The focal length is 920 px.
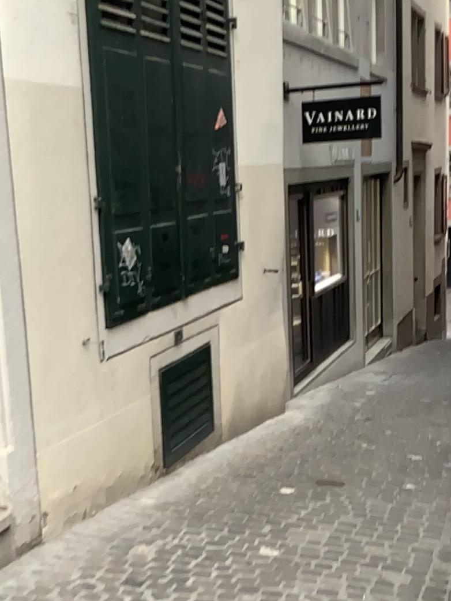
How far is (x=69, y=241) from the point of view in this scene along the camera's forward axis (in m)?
4.42

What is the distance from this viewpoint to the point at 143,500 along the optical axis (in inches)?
192

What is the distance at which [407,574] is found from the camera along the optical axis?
392cm

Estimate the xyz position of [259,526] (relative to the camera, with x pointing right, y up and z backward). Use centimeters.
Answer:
(17, -112, -454)

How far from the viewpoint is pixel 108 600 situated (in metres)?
3.59

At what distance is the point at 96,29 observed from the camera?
4667 millimetres

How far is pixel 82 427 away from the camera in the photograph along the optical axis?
459 cm

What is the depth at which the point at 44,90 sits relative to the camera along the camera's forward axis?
4187 millimetres

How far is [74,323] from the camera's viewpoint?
4.49 m

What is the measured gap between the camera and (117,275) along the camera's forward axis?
4.87 meters
